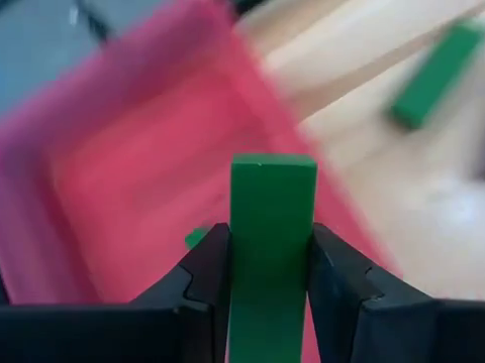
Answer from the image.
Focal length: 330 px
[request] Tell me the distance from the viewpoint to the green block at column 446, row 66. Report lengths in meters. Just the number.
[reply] 0.202
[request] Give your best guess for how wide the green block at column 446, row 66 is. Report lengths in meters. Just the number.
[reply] 0.020
